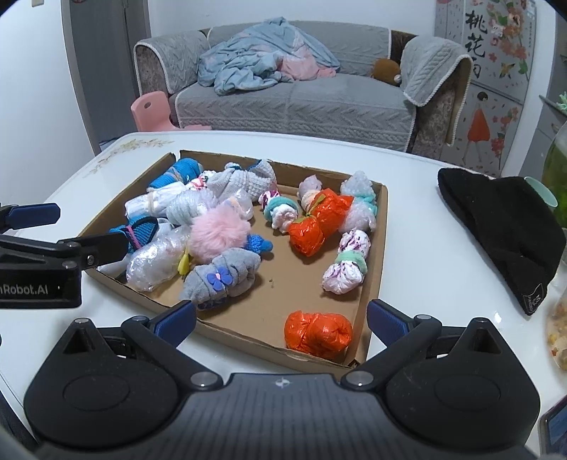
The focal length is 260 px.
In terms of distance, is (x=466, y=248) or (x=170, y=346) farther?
(x=466, y=248)

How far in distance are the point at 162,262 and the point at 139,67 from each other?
1.39m

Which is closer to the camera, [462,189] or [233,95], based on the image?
[462,189]

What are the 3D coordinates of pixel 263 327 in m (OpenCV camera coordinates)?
(-0.016, 0.077, 0.223)

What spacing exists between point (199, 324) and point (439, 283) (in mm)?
249

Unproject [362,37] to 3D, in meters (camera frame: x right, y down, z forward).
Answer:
(0.492, -1.226, 1.176)

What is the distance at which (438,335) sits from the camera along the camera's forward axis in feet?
0.24

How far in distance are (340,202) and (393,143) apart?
100.9 cm

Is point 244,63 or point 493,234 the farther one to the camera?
point 244,63

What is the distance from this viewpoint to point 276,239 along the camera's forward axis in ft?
0.98

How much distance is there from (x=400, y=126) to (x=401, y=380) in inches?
47.36

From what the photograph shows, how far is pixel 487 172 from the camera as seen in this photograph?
1.21 m

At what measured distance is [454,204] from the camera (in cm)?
33.0

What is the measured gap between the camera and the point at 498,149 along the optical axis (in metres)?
1.08

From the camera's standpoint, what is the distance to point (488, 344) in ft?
0.21

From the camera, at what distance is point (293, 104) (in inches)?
41.66

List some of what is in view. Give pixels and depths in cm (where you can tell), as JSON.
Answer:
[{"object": "shallow brown cardboard tray", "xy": [372, 254]}, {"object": "black knit beanie", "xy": [503, 230], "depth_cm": 24.8}]

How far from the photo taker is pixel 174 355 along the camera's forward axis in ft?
0.21
